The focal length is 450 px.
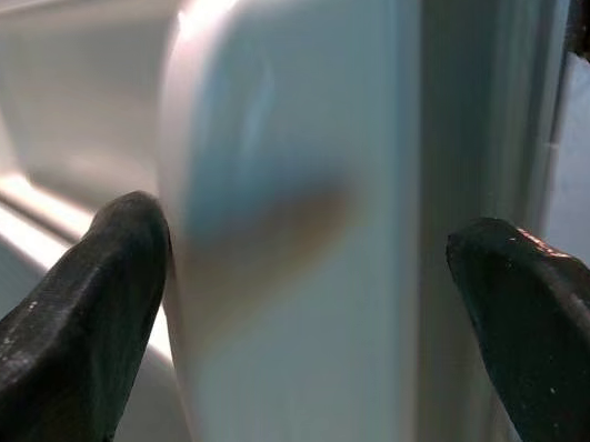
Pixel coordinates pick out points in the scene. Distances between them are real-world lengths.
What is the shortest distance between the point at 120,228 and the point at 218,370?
48mm

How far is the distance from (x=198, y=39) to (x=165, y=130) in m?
0.021

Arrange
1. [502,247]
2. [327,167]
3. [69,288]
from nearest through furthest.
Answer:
[69,288] < [502,247] < [327,167]

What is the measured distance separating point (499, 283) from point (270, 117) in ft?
0.184

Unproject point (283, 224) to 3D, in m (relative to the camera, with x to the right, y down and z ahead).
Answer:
(-0.003, 0.001, 0.108)

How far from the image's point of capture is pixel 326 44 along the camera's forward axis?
104mm

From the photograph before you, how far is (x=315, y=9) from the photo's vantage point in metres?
0.103

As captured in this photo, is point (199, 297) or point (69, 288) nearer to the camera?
point (69, 288)

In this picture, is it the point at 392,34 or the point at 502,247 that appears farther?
the point at 392,34

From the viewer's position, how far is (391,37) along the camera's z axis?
120mm

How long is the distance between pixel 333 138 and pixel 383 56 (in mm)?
28

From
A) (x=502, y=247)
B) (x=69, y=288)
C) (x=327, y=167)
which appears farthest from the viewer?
(x=327, y=167)

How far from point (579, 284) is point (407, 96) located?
75mm

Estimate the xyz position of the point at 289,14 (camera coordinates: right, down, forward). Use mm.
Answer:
(-1, -47, 100)

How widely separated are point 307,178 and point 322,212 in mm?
12

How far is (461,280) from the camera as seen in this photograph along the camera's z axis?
0.100 meters

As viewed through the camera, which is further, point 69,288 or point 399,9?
point 399,9

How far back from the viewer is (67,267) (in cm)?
6.8

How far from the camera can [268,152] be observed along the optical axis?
0.324 ft

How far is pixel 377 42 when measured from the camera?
117 mm

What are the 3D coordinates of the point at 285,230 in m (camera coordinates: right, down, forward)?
(-0.003, 0.002, 0.109)

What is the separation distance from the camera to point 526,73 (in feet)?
0.408

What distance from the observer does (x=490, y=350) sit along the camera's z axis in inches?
3.48
